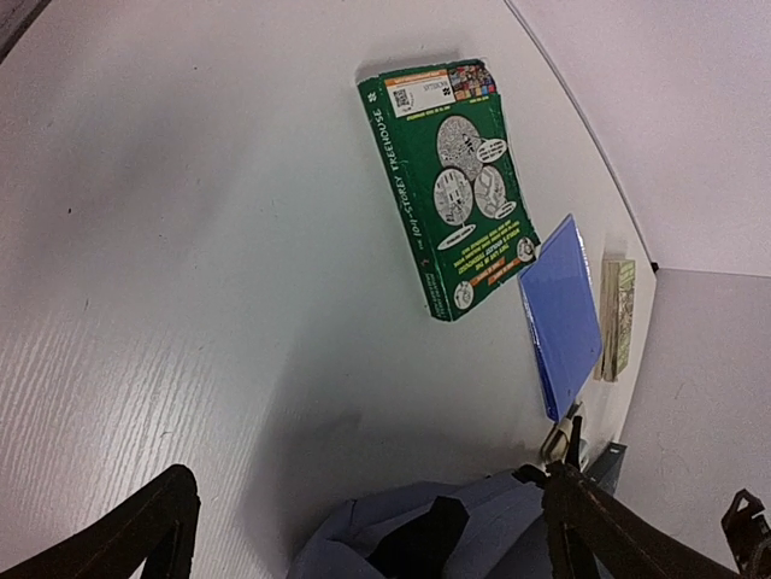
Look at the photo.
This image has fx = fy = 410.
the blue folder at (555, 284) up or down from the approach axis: Down.
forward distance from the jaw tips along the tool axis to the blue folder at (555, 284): 36.1 cm.
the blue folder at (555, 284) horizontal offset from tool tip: Right 21.9 cm.
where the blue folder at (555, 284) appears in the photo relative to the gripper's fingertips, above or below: Above.
